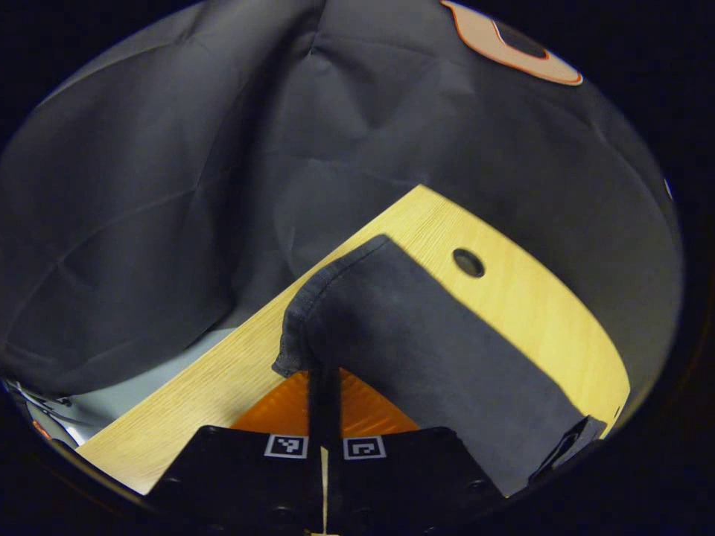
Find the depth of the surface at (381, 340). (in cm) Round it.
19 cm
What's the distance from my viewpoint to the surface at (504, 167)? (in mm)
247 mm
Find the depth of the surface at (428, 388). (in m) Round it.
0.17 m
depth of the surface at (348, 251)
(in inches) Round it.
10 in
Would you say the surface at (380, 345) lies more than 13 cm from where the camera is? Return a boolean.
true
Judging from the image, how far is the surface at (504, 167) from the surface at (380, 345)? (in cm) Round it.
29 cm
